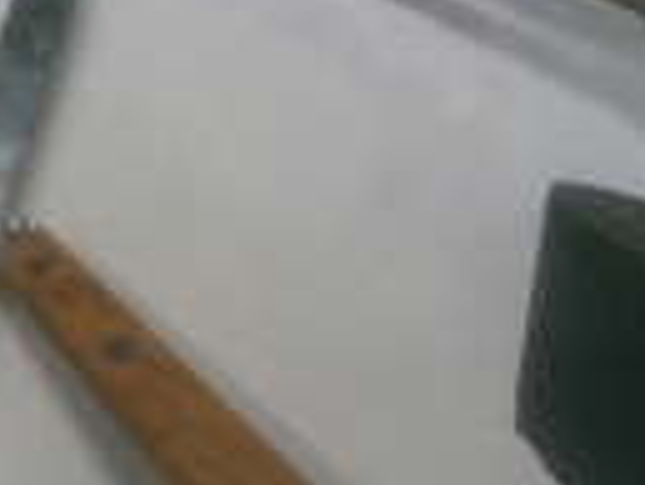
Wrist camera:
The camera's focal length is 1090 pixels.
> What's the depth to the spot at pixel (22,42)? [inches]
9.0
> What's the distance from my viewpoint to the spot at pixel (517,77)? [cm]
23.5
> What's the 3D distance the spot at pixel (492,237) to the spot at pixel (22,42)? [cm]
10.5
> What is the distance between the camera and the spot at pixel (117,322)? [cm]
18.1
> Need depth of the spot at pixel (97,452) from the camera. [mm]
184
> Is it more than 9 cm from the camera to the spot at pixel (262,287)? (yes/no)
Yes
